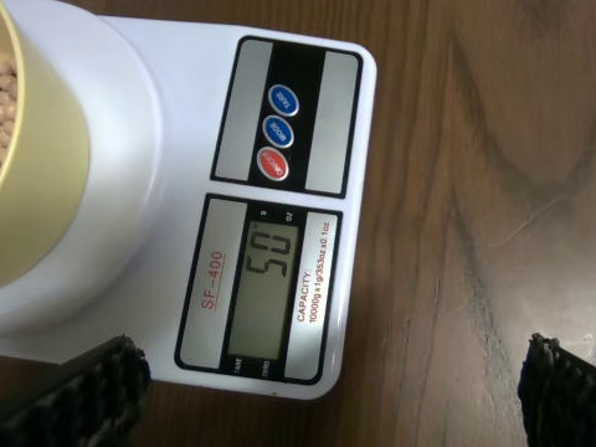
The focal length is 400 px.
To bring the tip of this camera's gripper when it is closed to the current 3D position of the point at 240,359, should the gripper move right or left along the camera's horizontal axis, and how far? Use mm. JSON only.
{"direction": "left", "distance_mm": 30}

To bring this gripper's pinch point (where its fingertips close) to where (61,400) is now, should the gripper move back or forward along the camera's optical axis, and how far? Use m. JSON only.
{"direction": "back", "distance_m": 0.020}

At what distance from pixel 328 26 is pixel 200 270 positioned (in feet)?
0.44

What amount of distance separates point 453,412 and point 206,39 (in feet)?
0.62

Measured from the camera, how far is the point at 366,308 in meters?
0.17

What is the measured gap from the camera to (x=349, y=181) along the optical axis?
16.7 centimetres

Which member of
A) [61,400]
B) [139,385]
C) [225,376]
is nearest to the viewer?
[61,400]

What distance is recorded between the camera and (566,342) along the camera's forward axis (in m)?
0.15

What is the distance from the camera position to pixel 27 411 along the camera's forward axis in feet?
0.22

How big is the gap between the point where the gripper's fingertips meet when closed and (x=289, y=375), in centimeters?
6.3

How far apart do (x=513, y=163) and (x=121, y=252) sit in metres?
0.17

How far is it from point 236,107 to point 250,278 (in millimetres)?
73

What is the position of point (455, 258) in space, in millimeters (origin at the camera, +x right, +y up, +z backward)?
(67, -15, -167)

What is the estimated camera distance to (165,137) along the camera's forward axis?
171mm

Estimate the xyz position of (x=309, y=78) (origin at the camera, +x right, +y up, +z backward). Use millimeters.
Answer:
(5, 63, -176)

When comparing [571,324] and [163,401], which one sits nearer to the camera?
[571,324]

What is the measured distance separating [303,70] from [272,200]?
0.197 feet

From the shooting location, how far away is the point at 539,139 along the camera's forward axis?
172 millimetres

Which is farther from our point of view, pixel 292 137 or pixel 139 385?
pixel 292 137

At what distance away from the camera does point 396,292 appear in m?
0.17

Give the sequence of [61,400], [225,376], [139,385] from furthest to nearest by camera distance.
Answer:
[225,376], [139,385], [61,400]

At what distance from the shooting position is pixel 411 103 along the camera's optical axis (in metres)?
0.18

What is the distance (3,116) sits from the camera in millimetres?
157

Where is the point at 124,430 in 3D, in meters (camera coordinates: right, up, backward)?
(-0.039, -0.047, -0.096)

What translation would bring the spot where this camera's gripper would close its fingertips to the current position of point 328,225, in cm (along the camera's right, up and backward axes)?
(0.4, 3.3, -6.8)

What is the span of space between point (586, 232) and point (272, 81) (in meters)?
0.15

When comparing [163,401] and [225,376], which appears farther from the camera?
[163,401]
